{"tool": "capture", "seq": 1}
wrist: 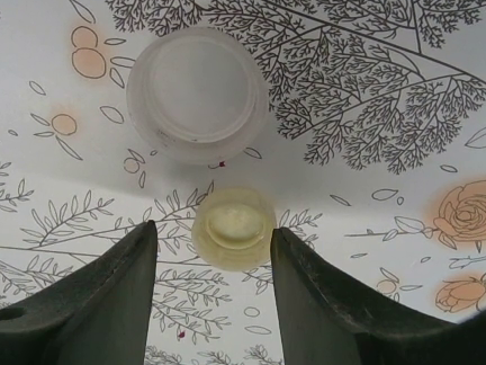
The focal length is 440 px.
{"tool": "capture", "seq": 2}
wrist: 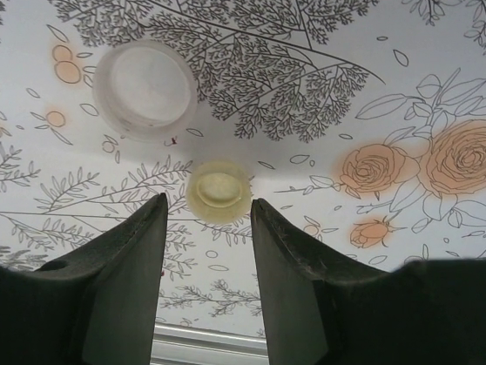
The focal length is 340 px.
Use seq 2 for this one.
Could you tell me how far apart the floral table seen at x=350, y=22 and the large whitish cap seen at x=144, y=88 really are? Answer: 8.4 centimeters
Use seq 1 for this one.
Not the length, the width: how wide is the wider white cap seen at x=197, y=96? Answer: 4.4 centimeters
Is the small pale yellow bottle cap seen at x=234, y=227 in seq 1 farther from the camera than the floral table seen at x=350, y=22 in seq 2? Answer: yep
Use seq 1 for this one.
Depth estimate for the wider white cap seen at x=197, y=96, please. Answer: 13.6 centimeters
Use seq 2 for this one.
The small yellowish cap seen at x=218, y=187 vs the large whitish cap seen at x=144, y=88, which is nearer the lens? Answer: the large whitish cap
